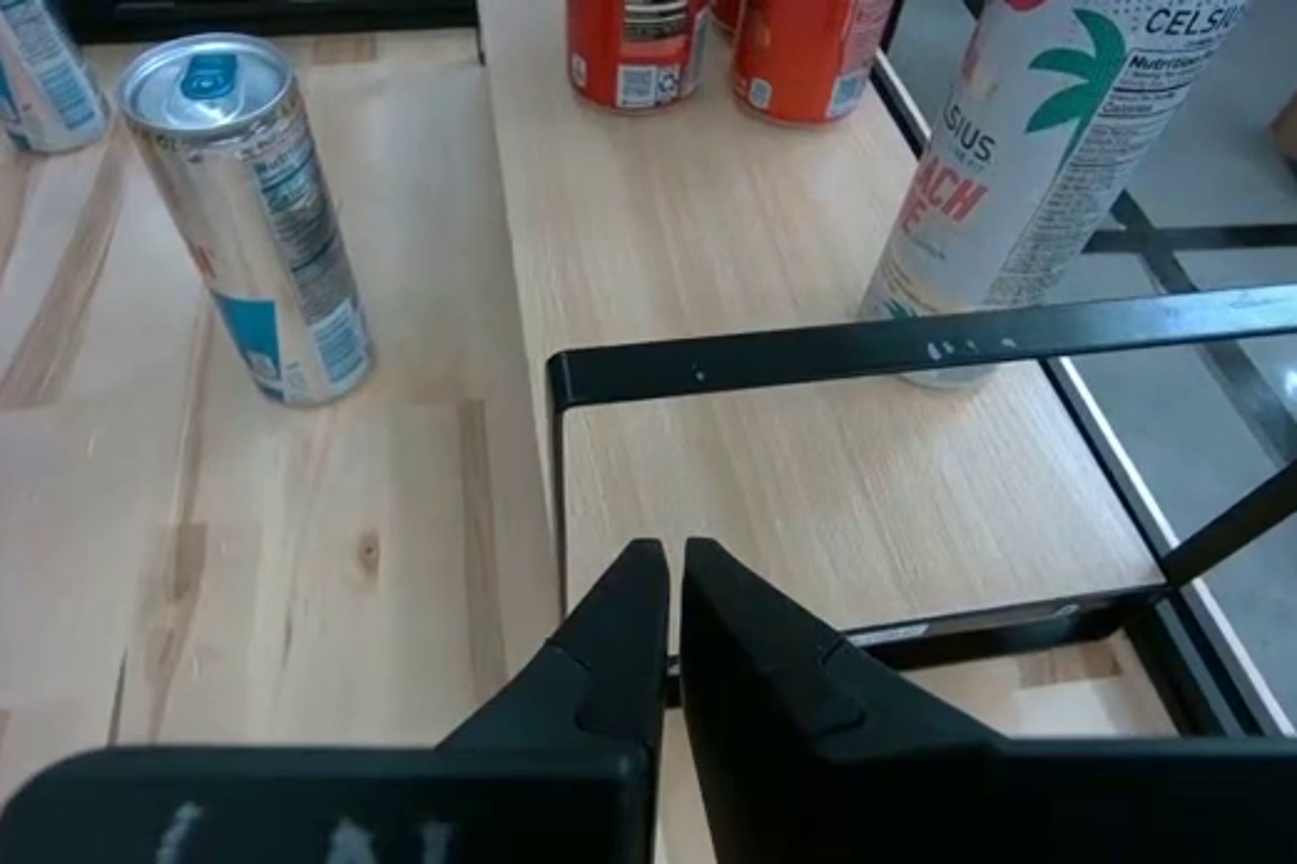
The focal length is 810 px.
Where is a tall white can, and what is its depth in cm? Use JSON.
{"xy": [1079, 65], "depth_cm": 19.6}
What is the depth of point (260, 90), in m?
0.246
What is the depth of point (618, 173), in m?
0.365
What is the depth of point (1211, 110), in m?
1.947
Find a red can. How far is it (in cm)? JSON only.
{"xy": [807, 41], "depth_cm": 34.8}
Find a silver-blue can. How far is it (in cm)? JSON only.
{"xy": [210, 98], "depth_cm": 24.3}
